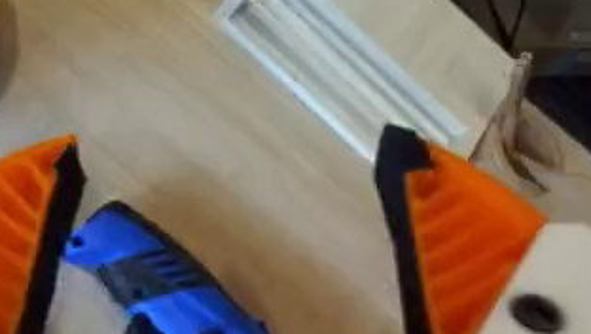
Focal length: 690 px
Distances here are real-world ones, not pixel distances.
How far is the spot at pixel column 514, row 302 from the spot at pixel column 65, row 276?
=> Straight line: 303mm.
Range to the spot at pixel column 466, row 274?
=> It's roughly 138mm from the lens.
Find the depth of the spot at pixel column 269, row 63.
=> I'd estimate 487mm.
